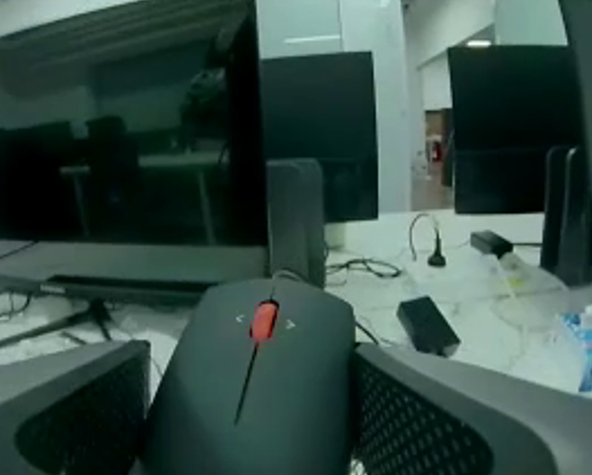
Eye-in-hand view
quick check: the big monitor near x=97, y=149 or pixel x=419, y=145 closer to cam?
big monitor near x=97, y=149
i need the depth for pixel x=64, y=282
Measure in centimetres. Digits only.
40.7
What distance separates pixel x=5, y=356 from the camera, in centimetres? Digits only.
39.8
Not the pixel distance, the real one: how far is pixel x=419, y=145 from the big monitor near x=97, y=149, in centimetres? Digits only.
292.7
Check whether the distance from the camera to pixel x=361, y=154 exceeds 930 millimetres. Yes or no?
no
